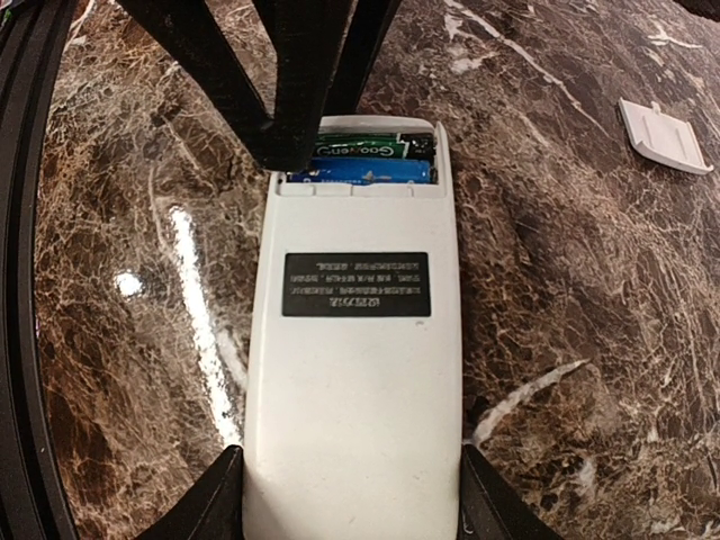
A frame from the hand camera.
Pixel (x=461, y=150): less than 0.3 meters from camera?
Yes.
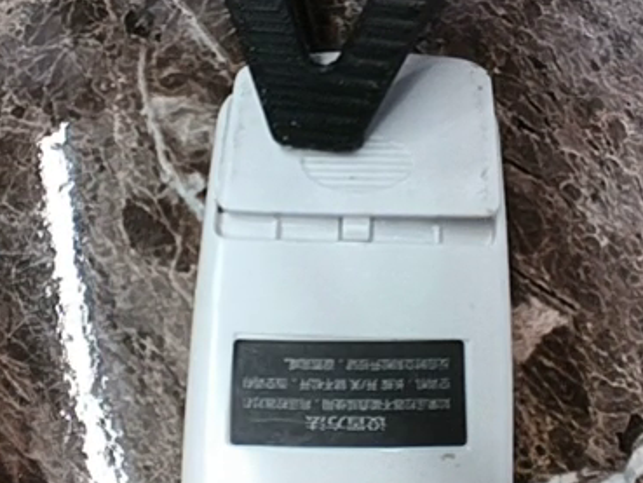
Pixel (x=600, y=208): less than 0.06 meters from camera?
No.
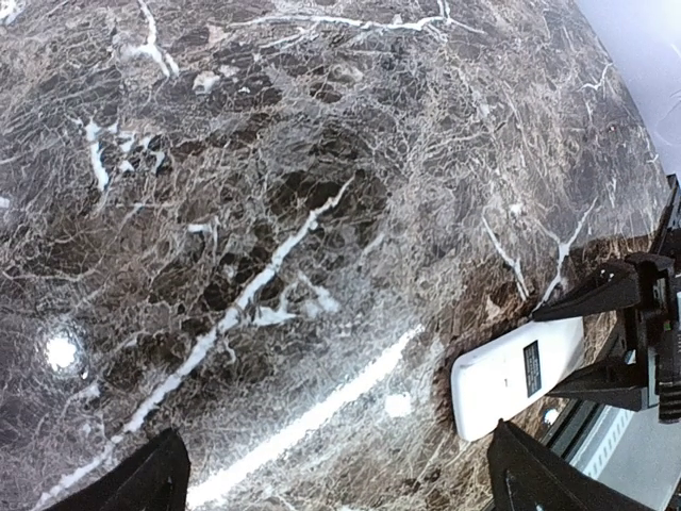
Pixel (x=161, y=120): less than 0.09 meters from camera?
No.
